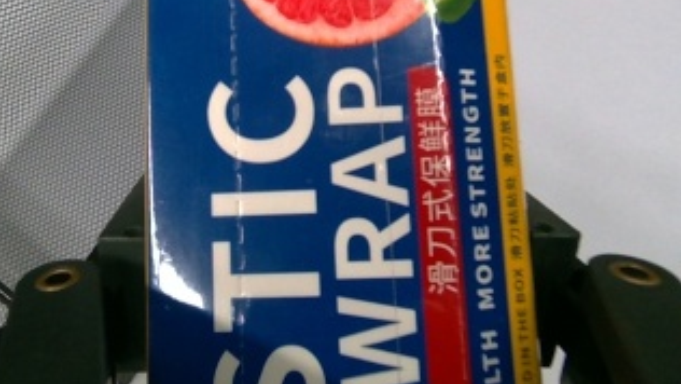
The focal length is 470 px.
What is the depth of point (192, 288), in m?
0.07
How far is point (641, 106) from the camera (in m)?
0.27
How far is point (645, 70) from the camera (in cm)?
27.5
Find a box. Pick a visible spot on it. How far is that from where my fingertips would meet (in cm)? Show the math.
Where the fingertips would meet: at (314, 182), depth ≈ 11.2 cm
Box: at (317, 156), depth ≈ 6.9 cm
Ahead = object depth - fingertip depth = 6.9 - 11.2 = -4.3 cm
Right of the fingertips ≈ -0.3 cm
Down from the fingertips ≈ -0.6 cm
Distance = sqrt(ahead^2 + right^2 + down^2) = sqrt((-4.3)^2 + (-0.3)^2 + (-0.6)^2) = 4.4 cm
